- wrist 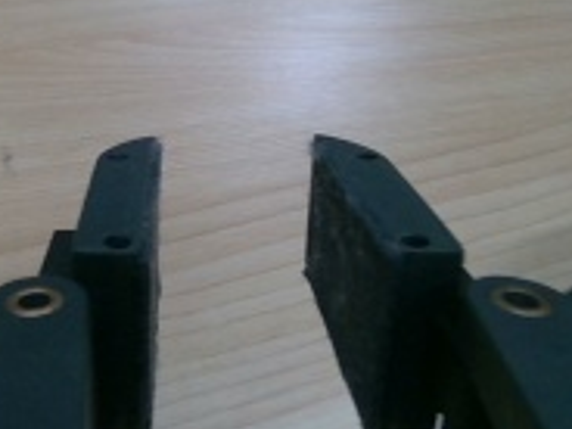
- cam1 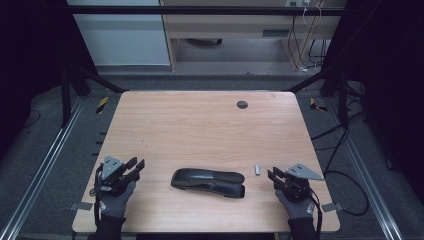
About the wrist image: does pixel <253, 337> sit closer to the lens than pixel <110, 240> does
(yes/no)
No.
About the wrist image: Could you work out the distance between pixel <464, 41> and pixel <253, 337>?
0.200m.
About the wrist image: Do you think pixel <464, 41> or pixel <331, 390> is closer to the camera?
Pixel <331, 390>.
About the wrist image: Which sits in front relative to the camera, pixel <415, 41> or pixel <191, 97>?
Pixel <191, 97>.
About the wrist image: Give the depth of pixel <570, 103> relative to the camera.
0.314m.
